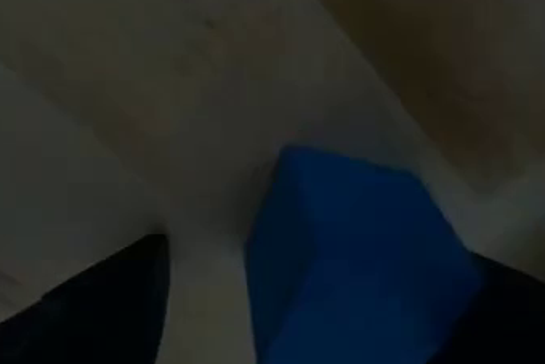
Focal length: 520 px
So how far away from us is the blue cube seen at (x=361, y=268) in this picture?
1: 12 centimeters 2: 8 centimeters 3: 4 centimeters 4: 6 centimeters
2
